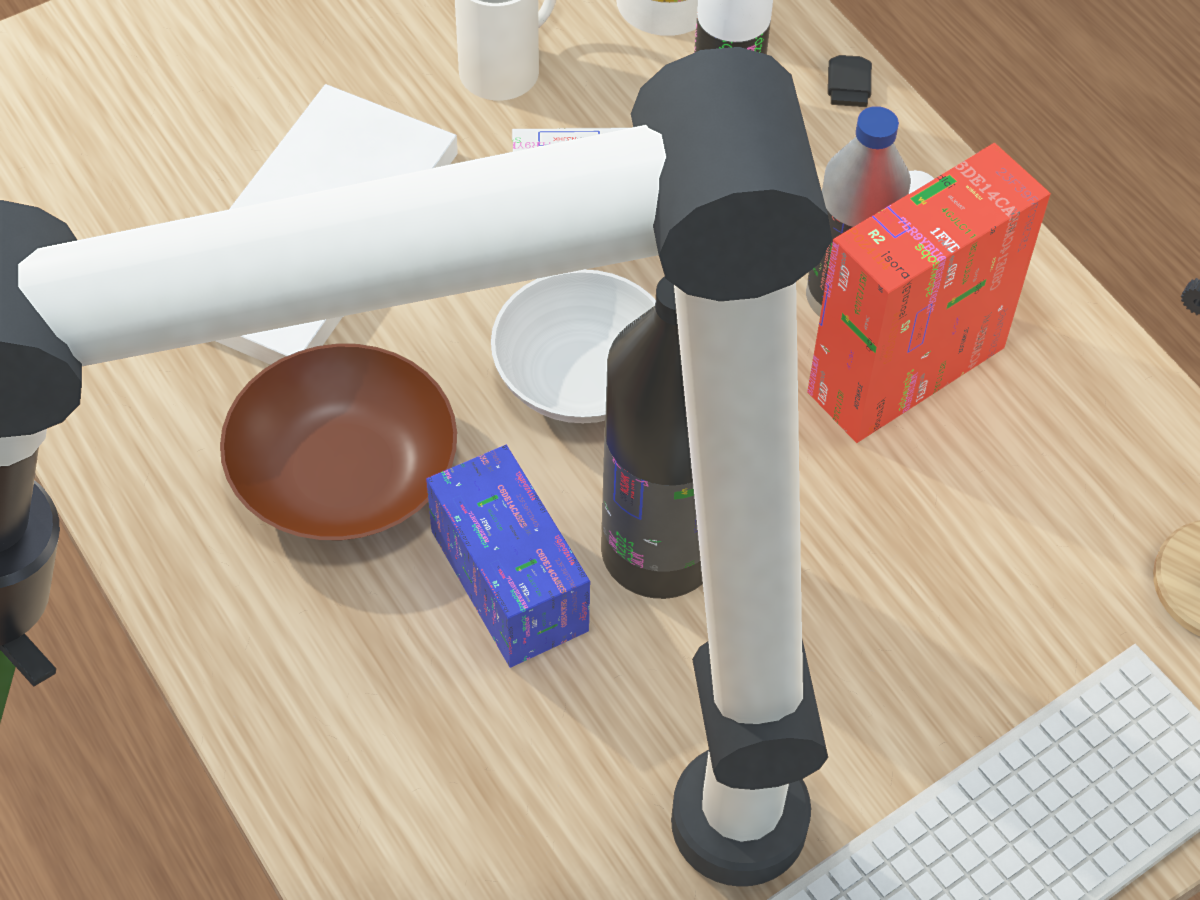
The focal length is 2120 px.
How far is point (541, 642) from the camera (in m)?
1.513
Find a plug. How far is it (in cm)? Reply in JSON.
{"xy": [849, 80], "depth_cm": 182.4}
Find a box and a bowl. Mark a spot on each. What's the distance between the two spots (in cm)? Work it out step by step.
Box: at (509, 555), depth ~ 148.6 cm
Bowl: at (337, 441), depth ~ 162.1 cm
Offset in the image plane ~ 15.9 cm
Depth offset = 162.1 - 148.6 = 13.5 cm
Straight-line distance = sqrt(offset in the image plane**2 + depth offset**2) = sqrt(15.9**2 + 13.5**2) = 20.9 cm
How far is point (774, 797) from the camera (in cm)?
136.8
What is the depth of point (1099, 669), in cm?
151.4
